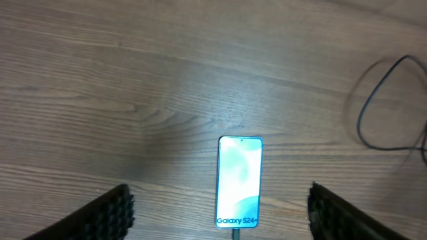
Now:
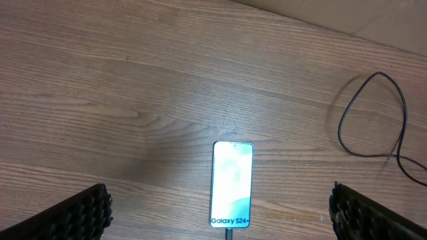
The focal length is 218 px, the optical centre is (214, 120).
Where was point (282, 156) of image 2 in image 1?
[294, 151]
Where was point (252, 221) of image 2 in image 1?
[261, 219]
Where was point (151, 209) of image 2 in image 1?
[152, 210]
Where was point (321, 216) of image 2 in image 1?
hidden
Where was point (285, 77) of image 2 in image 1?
[298, 62]
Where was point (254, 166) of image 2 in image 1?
[263, 162]
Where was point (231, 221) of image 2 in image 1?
[238, 221]
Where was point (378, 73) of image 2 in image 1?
[407, 57]
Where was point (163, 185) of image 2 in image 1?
[165, 183]
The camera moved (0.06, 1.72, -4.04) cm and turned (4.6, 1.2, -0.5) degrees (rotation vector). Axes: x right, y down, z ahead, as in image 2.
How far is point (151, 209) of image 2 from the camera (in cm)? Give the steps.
In image 1: (152, 210)
Lens distortion: small
With the camera's turn undone = (152, 210) rotated by (-4.6, -1.2, 0.5) degrees = (144, 231)
Disparity in y = 231 - 209 = 22 px
Pixels from centre = 231 - 120 = 111 px
Depth = (focal length × move down - pixels from centre × move ahead) / disparity = (218 × 1.72 - 111 × (-4.04)) / 22 = (374.96 - (-448.44)) / 22 = 823.4 / 22 = 37.4 cm
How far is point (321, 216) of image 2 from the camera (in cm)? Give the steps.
In image 1: hidden, so can't triangulate
Depth ≈ 43.5 cm
